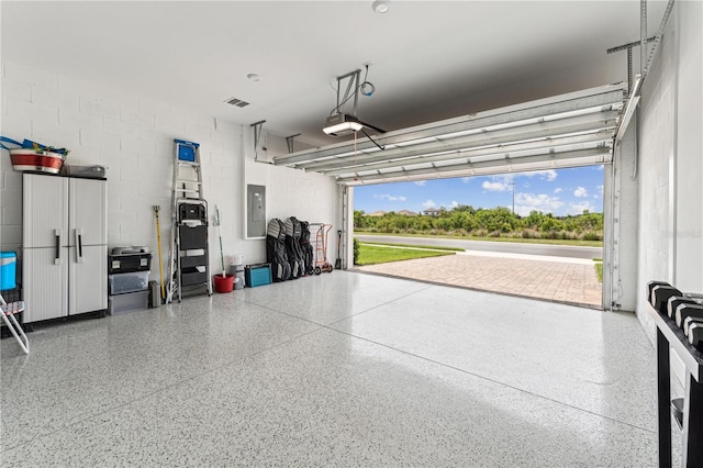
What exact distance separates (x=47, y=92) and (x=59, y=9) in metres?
1.85

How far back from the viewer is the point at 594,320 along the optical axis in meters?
4.25

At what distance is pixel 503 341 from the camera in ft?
11.5

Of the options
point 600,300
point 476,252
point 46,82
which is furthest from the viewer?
point 476,252

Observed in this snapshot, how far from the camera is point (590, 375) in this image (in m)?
2.72

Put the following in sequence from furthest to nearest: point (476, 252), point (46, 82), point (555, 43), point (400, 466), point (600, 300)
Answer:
1. point (476, 252)
2. point (600, 300)
3. point (46, 82)
4. point (555, 43)
5. point (400, 466)

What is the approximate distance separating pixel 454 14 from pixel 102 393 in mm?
4306

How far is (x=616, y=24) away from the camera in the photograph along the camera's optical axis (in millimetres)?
2957

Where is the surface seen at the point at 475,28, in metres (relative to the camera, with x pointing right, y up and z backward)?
(1.21, 2.01, -3.07)

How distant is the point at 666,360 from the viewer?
54.6 inches

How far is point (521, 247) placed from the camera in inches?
606

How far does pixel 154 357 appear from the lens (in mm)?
2998

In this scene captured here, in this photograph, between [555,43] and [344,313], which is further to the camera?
[344,313]

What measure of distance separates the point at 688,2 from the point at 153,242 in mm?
6703

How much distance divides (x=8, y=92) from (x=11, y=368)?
3.37 meters

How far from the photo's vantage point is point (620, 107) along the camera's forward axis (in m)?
3.25

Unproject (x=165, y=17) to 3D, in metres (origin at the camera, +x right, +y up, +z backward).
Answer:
(-1.76, 2.05, -2.97)

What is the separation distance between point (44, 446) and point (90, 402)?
1.49 ft

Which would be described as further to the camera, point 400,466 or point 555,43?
point 555,43

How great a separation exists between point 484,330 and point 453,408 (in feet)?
6.11

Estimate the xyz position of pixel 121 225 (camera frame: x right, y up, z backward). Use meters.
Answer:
(-3.55, 0.13, -4.85)

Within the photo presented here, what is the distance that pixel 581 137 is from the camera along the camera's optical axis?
4.22 m
